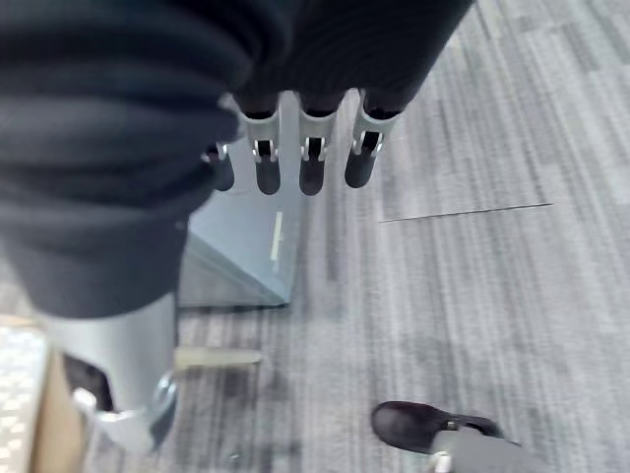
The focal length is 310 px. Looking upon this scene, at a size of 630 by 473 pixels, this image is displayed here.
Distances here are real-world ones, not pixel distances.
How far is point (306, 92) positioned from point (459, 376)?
0.537 meters

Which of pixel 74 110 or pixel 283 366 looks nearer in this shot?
pixel 74 110

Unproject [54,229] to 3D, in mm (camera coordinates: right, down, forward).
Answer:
(-52, -5, 63)

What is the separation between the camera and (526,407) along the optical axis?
458 millimetres

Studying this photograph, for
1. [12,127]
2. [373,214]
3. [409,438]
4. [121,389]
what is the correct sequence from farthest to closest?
1. [373,214]
2. [409,438]
3. [121,389]
4. [12,127]

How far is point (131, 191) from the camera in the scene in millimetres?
65

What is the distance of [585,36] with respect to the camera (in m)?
0.727

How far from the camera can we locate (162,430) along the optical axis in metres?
0.140

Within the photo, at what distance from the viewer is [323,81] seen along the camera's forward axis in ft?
0.260

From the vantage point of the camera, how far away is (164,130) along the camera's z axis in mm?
60

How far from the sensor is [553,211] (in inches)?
22.23

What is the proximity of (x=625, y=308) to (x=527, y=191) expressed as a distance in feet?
0.815

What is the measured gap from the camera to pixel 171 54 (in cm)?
5.3

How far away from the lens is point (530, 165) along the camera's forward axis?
2.020 ft

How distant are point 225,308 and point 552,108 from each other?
821 millimetres

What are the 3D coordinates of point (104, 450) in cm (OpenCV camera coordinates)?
(-40.0, 38.7, 60.4)

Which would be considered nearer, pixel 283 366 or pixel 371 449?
pixel 371 449

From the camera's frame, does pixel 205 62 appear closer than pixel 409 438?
Yes

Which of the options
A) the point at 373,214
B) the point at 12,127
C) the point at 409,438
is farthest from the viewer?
the point at 373,214

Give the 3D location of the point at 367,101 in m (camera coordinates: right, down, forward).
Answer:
(0.020, -0.052, 0.106)

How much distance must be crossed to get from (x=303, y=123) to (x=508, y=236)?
0.557 m

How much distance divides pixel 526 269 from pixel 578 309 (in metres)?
0.093

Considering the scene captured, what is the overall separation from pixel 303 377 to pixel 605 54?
97.4cm
